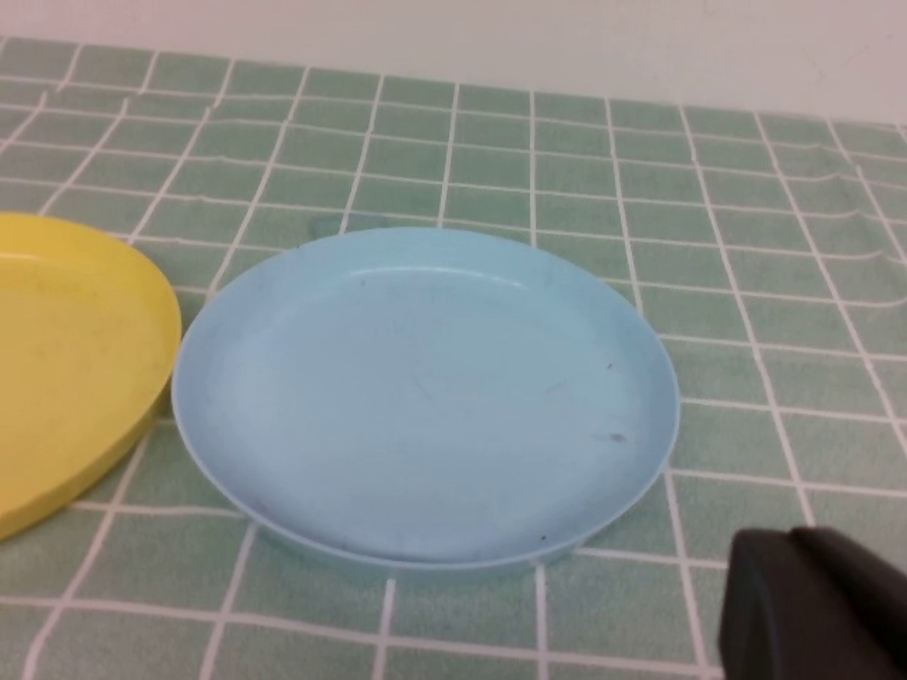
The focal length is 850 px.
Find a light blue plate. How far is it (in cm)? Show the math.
Pixel: (425, 391)
Edge pixels: (172, 404), (679, 393)
Apparent size = sqrt((679 - 172)^2 + (404 - 393)^2) = 507 px
True size ≈ 19.0 cm
Depth = focal length * true size / apparent size = 850 * 19.0 / 507 = 31.9 cm
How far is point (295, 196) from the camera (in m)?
0.460
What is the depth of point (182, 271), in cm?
40.1
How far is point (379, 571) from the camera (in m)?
0.272
